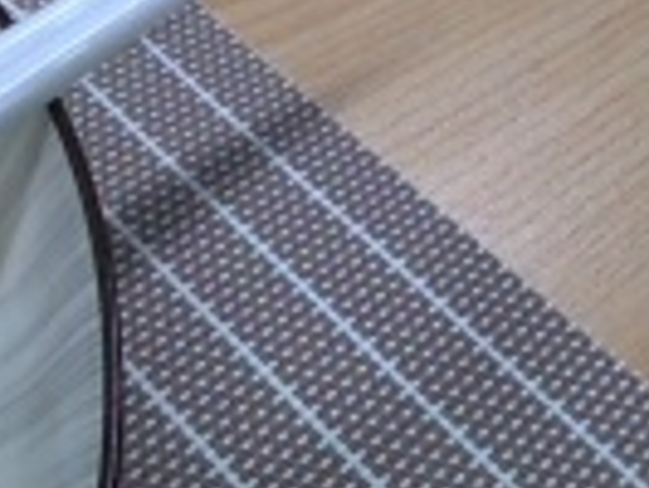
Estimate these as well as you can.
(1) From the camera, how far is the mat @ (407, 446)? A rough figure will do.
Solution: Depth: 13 cm.
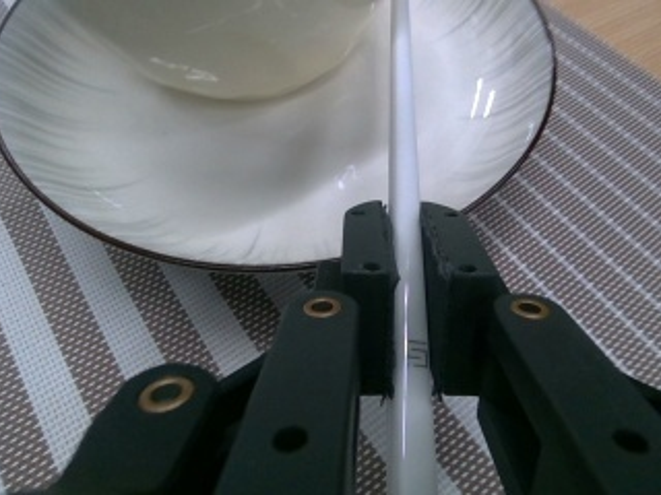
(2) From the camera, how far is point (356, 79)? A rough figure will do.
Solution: Depth: 17 cm.
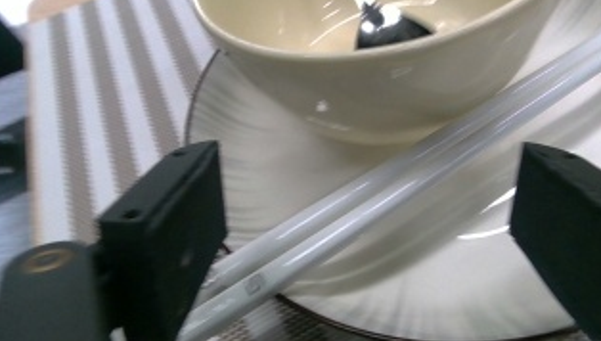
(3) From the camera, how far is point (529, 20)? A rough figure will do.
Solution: Depth: 10 cm.
